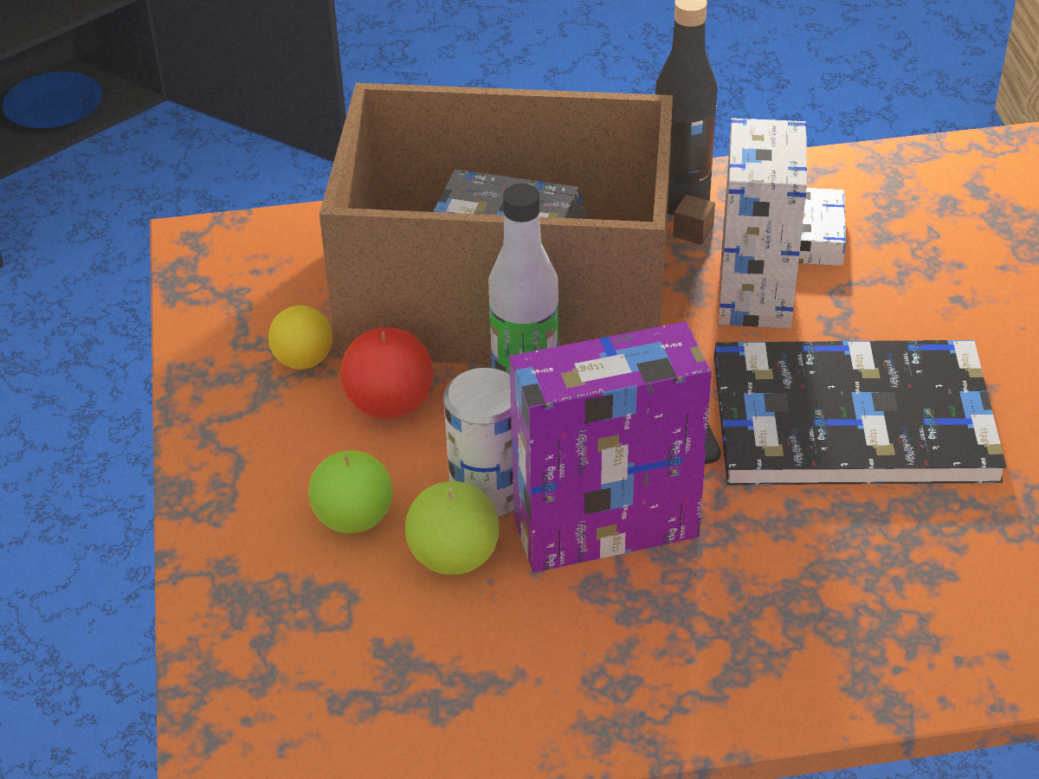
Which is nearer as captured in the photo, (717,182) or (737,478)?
(737,478)

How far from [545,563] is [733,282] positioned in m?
0.35

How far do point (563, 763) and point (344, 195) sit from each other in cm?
56.5

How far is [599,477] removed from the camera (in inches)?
57.29

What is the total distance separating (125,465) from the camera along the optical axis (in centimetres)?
248.0

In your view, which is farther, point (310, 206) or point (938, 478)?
point (310, 206)

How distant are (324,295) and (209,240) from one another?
0.15 metres

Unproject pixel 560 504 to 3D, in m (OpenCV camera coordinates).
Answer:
(0.033, 0.092, 1.465)

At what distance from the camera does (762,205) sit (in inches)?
64.07

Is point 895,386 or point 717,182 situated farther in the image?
point 717,182

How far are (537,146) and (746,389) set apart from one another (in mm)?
319

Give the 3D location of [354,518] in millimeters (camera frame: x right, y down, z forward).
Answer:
(-136, 106, 1513)

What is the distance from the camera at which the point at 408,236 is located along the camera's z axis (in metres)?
1.60

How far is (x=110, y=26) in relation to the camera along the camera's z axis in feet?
10.21

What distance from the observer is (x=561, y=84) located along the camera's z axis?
10.195ft

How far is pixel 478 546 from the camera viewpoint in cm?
147.6

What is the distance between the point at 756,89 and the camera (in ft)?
10.12

